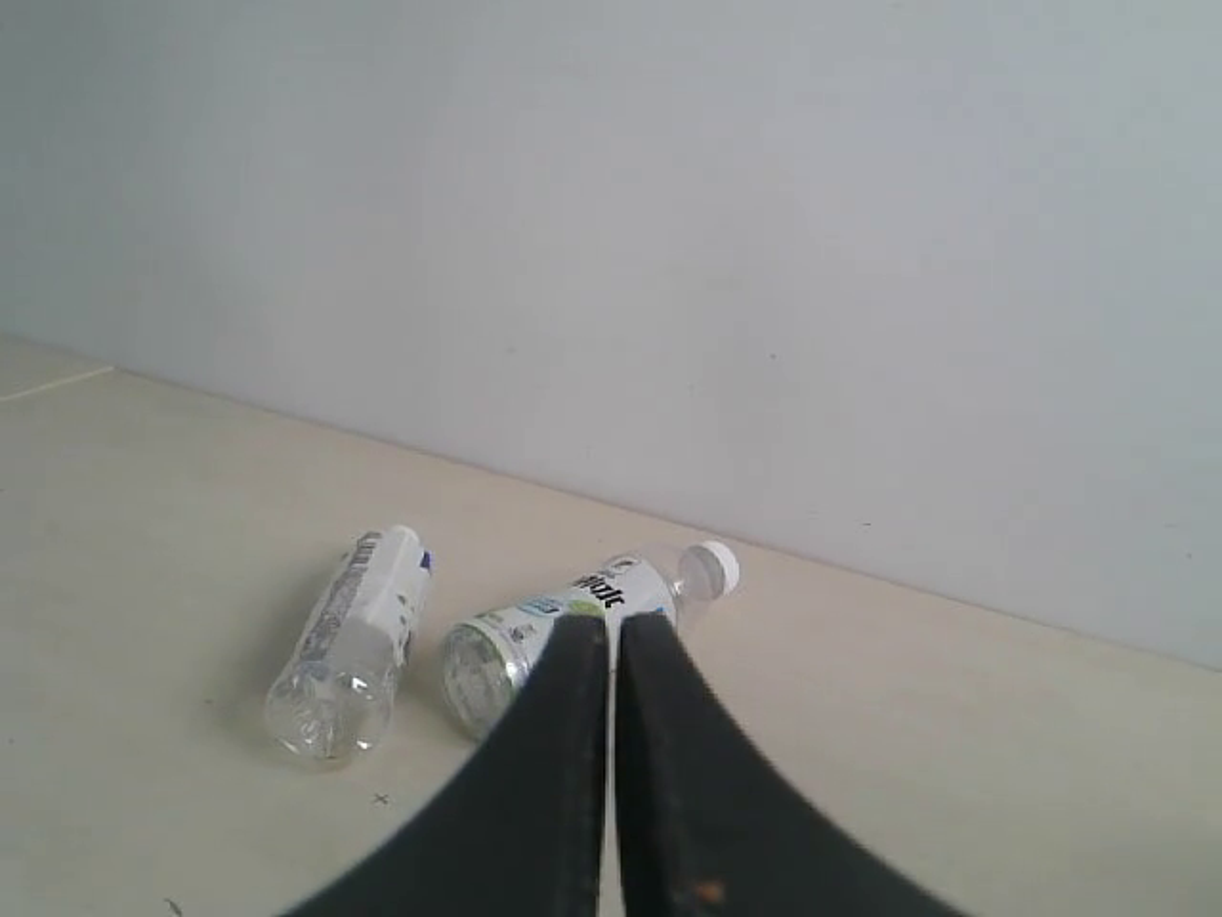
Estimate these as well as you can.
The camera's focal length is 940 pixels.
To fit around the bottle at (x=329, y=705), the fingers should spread six centimetres.
